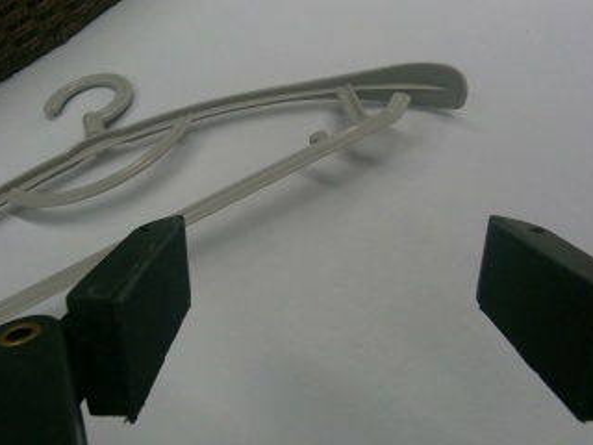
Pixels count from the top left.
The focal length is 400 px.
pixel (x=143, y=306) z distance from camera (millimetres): 74
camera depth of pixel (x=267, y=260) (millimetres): 212
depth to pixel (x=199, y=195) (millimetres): 240
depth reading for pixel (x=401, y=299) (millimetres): 193
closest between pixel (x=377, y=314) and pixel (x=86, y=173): pixel (x=377, y=314)
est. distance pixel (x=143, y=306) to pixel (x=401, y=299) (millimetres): 144
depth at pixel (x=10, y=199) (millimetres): 239
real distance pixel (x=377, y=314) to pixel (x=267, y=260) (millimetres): 62
